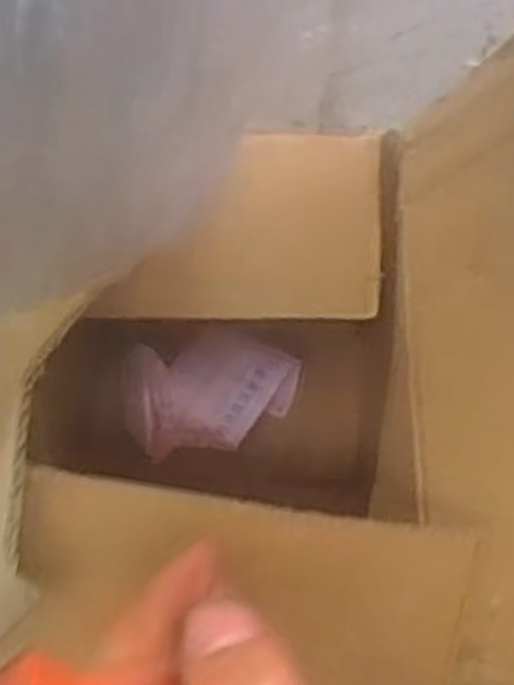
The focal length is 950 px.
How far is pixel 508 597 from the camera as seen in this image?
1.060ft

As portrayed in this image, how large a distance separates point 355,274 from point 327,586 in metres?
0.170

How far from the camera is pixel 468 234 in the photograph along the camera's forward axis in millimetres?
392

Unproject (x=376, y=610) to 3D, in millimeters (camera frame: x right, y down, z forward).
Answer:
(40, 91, 320)

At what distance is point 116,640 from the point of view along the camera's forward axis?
0.243 metres

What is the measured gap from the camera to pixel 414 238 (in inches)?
16.76

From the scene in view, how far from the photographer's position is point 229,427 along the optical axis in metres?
0.545

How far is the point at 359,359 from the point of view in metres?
0.578

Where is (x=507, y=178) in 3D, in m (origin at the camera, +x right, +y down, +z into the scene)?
(0.098, -0.064, 0.385)

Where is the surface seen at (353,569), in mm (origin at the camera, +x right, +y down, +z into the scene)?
(32, 75, 311)

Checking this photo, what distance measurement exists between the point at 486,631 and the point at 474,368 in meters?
0.096

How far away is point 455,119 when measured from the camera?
0.422 meters

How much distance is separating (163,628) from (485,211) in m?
0.222

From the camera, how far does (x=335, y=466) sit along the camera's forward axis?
568mm

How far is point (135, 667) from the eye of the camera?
0.771ft
